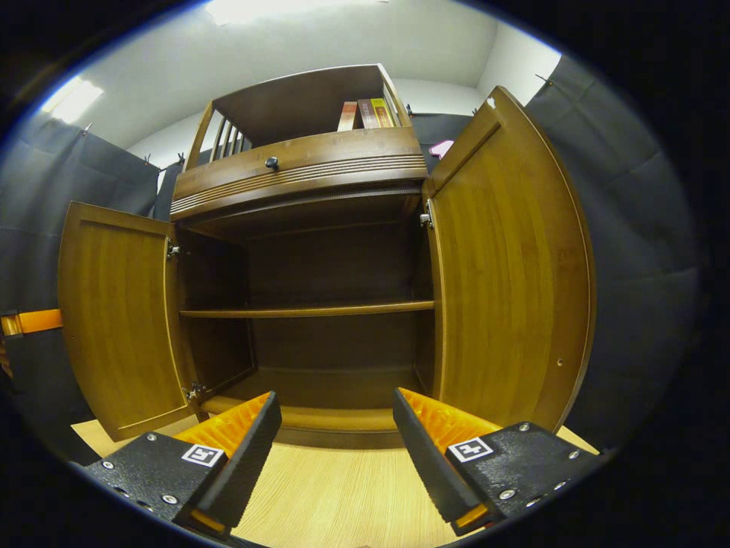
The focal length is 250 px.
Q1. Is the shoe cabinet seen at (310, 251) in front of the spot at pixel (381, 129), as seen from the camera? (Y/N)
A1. N

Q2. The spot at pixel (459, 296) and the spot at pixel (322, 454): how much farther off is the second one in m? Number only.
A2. 0.093

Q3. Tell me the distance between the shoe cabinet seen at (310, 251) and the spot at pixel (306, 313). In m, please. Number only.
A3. 0.428

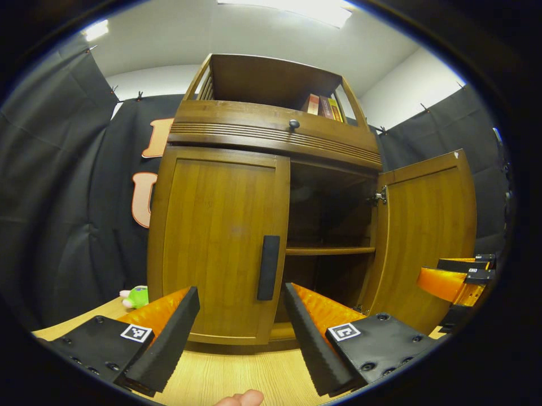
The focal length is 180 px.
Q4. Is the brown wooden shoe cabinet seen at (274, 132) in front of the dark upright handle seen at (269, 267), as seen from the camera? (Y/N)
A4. N

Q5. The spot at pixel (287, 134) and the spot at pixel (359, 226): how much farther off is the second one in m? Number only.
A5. 0.104

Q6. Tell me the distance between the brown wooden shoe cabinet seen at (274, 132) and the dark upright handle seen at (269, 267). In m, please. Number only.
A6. 0.337

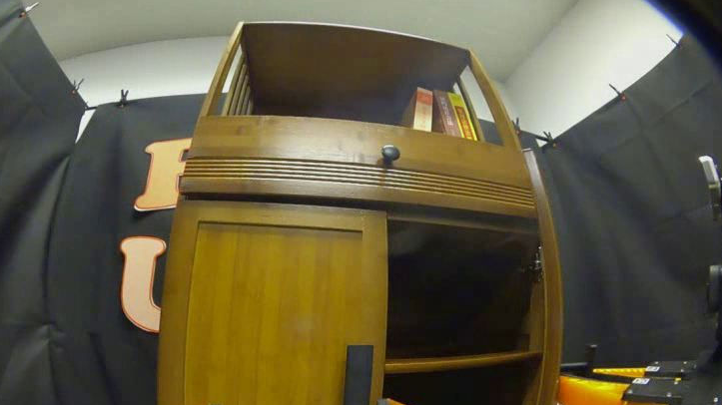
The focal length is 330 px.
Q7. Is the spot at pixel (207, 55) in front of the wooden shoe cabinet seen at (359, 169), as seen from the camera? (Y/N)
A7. N

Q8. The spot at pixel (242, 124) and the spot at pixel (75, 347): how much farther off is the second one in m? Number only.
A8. 0.127

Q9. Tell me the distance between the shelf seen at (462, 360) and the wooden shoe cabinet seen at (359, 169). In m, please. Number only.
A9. 0.341

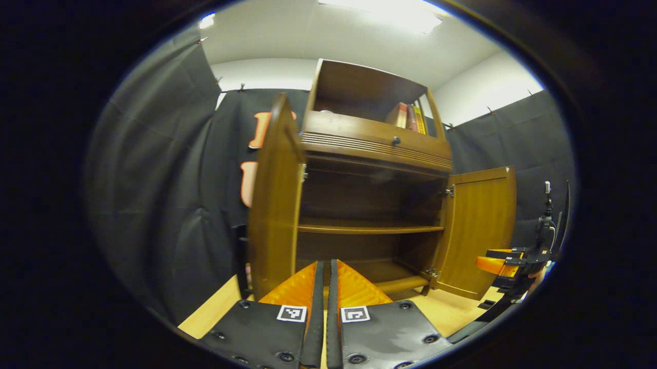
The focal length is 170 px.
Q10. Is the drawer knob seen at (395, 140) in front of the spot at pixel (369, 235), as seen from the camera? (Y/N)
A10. Y

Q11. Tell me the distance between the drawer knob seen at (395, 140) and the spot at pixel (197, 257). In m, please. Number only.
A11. 1.200

